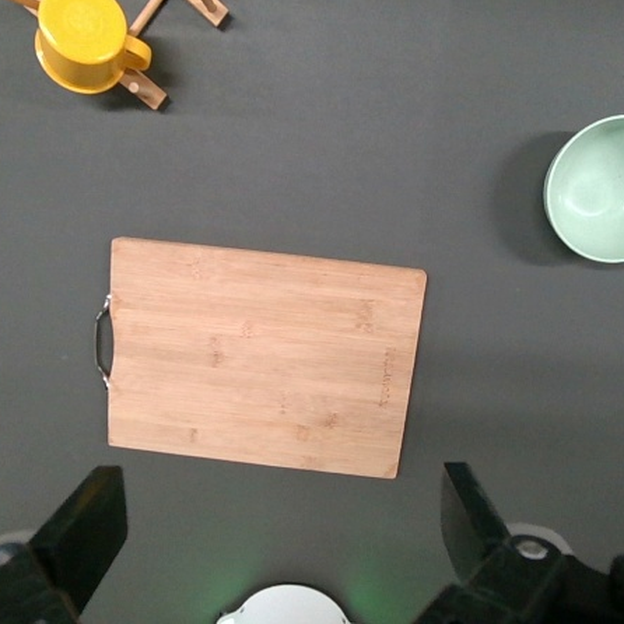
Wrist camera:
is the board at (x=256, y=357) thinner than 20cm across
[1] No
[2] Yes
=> 1
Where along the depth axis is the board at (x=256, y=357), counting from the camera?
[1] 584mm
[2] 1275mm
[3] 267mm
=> 1
